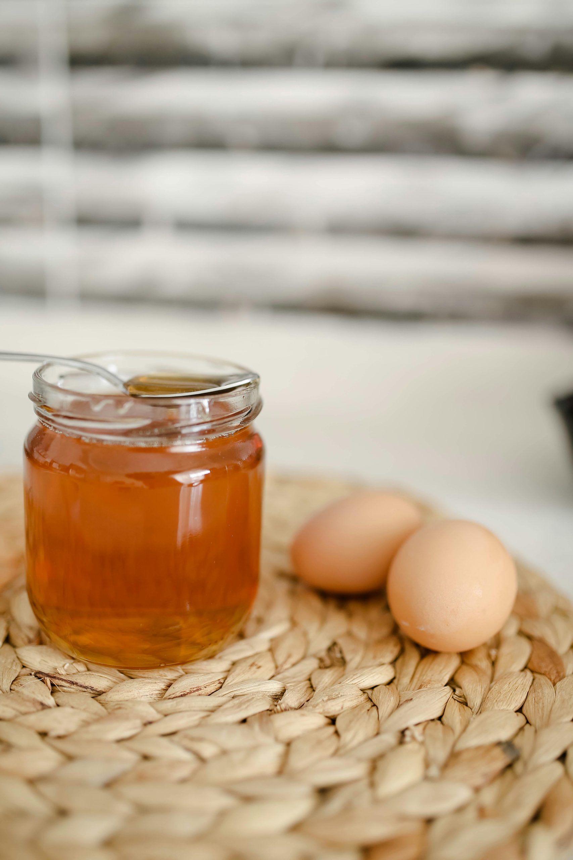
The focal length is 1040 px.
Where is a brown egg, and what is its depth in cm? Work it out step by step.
Position in the image: (452, 585)
Endpoints: (419, 643), (483, 526)
Span in the image = √((483 − 419)² + (643 − 526)²) = 133 px
Physical span ≈ 4.4 cm
Depth = focal length × physical span ÷ span in the image = 1040 × 4.4 ÷ 133 = 34.4 cm
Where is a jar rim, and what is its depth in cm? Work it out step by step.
Position in the image: (145, 414)
Endpoints: (30, 398), (258, 398)
Span in the image = 258 − 30 = 228 px
Physical span ≈ 7.4 cm
Depth = focal length × physical span ÷ span in the image = 1040 × 7.4 ÷ 228 = 33.8 cm
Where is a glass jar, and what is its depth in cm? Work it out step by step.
Position in the image: (143, 507)
Endpoints: (132, 667), (153, 355)
Span in the image = √((153 − 132)² + (667 − 355)²) = 313 px
Physical span ≈ 9.9 cm
Depth = focal length × physical span ÷ span in the image = 1040 × 9.9 ÷ 313 = 32.9 cm
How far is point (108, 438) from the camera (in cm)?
32.2
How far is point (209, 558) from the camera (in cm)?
33.2
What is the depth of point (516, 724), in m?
0.310
